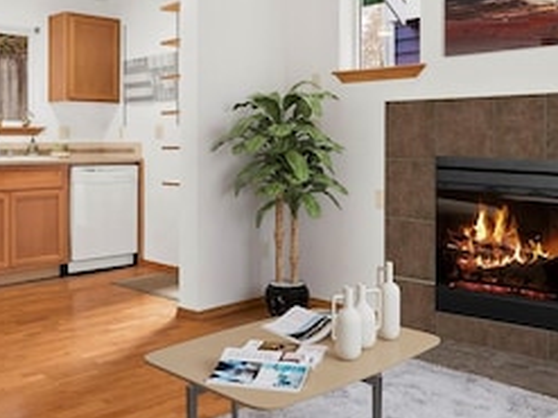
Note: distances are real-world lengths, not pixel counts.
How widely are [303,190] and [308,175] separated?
0.51 feet

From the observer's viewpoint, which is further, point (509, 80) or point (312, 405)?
point (509, 80)

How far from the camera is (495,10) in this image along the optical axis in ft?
12.4

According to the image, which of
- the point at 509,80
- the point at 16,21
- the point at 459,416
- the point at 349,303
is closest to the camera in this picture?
the point at 349,303

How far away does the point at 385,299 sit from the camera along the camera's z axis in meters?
2.42

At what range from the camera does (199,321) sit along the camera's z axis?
14.8 feet

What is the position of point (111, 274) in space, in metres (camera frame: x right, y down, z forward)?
(-1.42, 0.53, 6.02)

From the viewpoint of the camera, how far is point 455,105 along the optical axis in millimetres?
4001

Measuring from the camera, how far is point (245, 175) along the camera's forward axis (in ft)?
14.8

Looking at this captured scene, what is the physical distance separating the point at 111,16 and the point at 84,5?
10.7 inches

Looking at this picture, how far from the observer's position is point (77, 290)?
5.39m

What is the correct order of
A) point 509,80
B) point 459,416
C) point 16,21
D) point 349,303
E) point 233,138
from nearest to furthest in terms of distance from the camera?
point 349,303 → point 459,416 → point 509,80 → point 233,138 → point 16,21

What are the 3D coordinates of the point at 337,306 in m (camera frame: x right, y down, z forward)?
(0.21, 0.34, 2.56)

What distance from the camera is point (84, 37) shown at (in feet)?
20.4

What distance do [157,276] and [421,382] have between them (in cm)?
306

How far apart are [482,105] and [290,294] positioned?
5.53 ft

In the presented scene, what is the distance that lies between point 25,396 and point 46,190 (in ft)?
8.82

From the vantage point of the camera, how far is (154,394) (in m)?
3.27

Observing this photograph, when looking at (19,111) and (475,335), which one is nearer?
(475,335)

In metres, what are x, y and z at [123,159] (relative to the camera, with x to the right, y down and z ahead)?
(-1.44, -0.48, 6.45)

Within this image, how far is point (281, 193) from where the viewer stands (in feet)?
14.3

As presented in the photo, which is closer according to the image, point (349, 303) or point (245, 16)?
point (349, 303)

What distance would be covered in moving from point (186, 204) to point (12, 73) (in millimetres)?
2700
